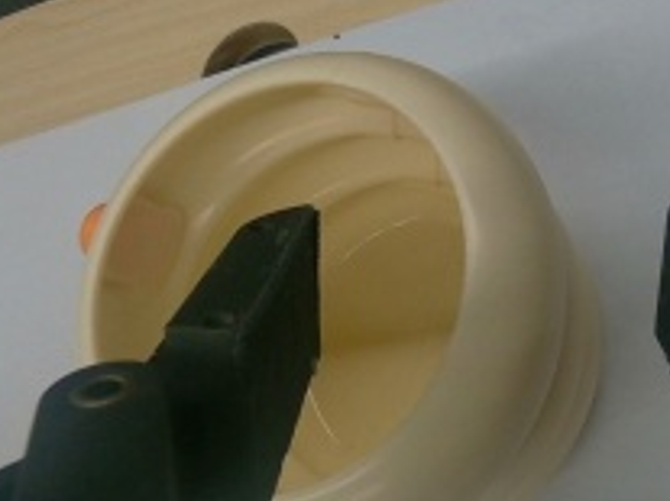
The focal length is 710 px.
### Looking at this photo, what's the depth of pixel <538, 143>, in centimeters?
roughly 22.2 centimeters

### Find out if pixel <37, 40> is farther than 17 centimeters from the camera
yes

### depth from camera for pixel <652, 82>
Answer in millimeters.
roughly 211 millimeters

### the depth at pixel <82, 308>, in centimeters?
roughly 15.1 centimeters

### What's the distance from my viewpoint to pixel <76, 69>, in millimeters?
roughly 357 millimeters

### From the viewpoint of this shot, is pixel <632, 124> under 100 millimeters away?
no

